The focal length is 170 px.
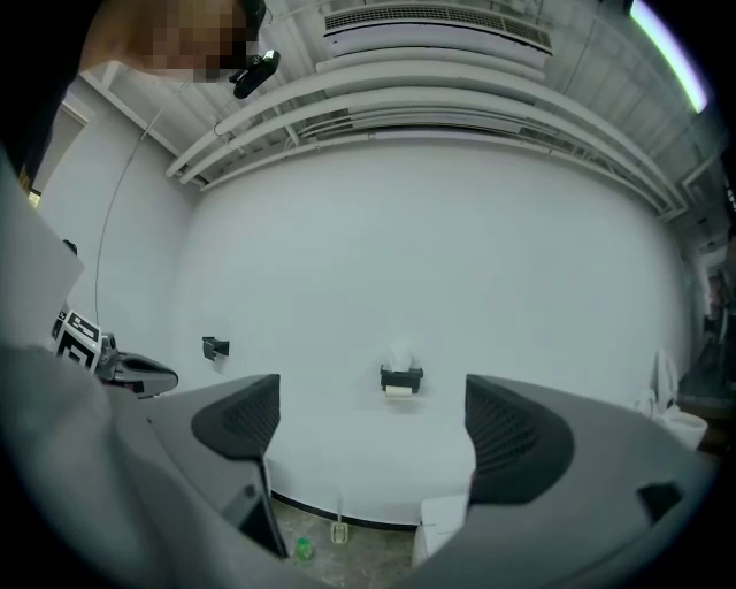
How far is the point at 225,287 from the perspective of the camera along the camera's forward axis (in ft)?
3.224

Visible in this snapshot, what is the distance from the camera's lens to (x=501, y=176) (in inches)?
30.80

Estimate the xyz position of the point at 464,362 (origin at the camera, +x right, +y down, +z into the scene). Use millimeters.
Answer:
(410, 304, 662)

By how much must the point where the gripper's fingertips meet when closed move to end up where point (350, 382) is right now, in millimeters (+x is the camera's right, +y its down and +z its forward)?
(-76, 356, 627)

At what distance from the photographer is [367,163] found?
0.956 metres

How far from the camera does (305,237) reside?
92.3cm

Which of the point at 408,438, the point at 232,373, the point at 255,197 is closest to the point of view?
the point at 408,438

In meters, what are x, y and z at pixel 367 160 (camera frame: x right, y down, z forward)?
(-0.008, -0.851, 0.963)

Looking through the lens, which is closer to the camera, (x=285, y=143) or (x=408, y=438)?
(x=408, y=438)

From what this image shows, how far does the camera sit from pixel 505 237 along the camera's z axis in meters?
0.721

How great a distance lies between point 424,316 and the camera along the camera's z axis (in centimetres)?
73.1

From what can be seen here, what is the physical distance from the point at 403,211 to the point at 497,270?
21.73 inches

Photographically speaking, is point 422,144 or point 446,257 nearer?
point 446,257

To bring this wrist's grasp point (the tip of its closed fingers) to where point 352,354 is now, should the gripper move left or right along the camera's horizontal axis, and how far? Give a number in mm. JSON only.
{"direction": "left", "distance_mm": 66}

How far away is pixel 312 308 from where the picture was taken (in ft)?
2.733

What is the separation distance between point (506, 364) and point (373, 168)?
1273 mm

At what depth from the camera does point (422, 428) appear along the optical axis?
2.086 feet

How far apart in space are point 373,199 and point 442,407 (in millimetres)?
1086

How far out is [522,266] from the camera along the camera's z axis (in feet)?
2.233

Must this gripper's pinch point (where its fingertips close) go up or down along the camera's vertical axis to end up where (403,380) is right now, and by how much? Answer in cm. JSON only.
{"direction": "down", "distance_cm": 29.7}

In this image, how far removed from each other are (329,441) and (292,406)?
0.831ft

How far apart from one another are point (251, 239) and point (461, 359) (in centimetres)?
139.1

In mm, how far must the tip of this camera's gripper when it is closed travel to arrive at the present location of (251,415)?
67

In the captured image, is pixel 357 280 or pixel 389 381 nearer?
pixel 389 381

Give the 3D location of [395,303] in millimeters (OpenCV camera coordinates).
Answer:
(118, 48, 766)

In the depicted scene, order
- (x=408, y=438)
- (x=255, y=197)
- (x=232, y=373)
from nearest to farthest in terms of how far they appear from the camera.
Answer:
(x=408, y=438), (x=232, y=373), (x=255, y=197)

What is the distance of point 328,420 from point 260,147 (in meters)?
2.293
